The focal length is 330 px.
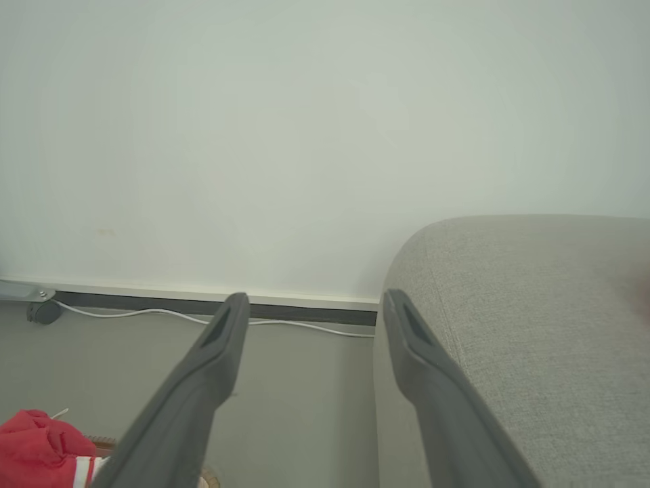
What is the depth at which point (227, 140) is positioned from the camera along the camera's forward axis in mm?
572

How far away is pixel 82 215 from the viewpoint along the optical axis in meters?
0.674

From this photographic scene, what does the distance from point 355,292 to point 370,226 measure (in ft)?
0.541

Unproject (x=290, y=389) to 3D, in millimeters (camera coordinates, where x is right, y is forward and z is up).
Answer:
(-66, 611, -274)

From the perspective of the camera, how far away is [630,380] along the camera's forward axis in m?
0.202

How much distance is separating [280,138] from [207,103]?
126mm

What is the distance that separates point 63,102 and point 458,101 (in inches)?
25.12

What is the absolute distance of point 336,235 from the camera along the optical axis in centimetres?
65.2

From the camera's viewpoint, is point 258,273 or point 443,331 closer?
point 443,331

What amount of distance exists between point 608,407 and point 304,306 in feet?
1.940

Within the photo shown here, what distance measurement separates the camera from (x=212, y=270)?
722mm

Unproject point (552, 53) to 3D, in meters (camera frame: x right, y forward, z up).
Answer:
(0.306, 0.472, 0.255)

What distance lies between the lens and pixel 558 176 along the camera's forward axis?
1.832 feet

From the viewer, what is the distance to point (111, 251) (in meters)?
0.719

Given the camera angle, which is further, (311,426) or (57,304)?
(57,304)

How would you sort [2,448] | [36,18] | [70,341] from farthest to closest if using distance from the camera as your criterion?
1. [70,341]
2. [36,18]
3. [2,448]

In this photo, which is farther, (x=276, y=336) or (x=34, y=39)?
(x=276, y=336)

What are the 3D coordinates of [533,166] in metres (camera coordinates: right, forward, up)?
(0.332, 0.553, 0.123)

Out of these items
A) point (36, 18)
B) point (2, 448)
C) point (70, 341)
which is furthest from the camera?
point (70, 341)

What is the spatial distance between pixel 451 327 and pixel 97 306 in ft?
2.784

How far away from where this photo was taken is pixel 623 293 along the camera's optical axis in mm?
269

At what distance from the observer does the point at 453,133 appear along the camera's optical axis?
538 mm

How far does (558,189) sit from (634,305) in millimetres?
371
